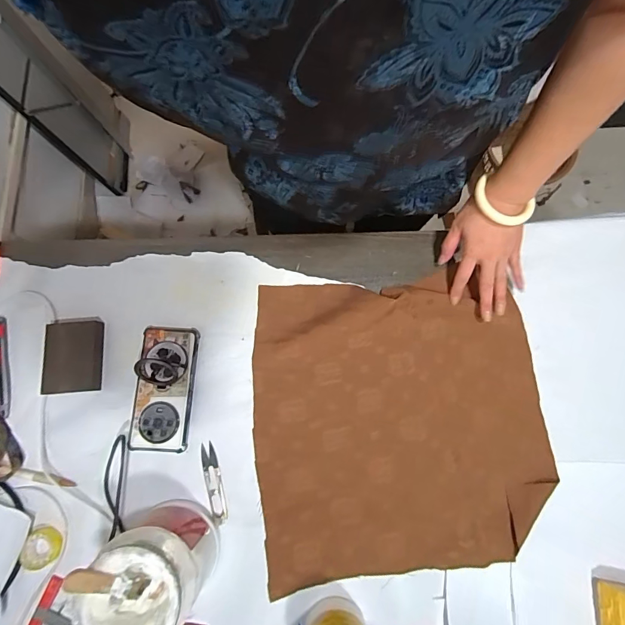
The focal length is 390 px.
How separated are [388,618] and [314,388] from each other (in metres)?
0.308

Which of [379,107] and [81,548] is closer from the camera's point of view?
[379,107]

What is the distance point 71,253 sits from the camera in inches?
52.71

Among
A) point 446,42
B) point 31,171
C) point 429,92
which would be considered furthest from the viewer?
point 31,171

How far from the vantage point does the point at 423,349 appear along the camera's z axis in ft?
1.923

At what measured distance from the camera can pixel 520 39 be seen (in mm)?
188

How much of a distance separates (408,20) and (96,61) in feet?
0.542

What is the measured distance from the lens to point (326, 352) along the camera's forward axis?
0.581m

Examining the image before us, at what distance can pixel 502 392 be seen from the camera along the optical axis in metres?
0.572

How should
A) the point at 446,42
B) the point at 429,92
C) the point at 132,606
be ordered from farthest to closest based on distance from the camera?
1. the point at 132,606
2. the point at 429,92
3. the point at 446,42

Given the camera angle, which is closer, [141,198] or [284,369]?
[284,369]

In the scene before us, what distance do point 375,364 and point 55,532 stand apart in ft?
1.630

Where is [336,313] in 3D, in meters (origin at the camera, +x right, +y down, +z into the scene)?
(0.036, 0.002, 0.587)

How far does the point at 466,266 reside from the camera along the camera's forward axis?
0.564 meters

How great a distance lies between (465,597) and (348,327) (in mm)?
383

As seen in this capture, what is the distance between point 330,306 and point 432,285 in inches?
6.67

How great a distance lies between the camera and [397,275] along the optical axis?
612 mm

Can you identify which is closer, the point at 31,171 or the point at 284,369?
the point at 284,369

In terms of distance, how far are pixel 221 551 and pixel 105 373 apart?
0.302 m

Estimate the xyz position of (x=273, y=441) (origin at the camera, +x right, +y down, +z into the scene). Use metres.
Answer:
(-0.055, 0.184, 0.568)

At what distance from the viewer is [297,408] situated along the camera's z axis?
57.4 centimetres

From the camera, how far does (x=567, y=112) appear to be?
389 millimetres

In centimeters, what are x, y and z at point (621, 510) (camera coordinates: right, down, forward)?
(50.4, 32.2, 64.0)
